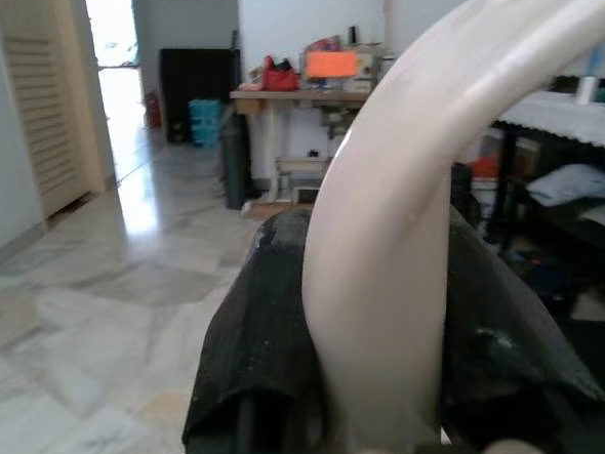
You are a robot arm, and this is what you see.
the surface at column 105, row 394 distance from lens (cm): 109
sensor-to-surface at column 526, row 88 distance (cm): 6
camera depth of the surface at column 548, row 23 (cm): 6
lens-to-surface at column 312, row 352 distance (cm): 6
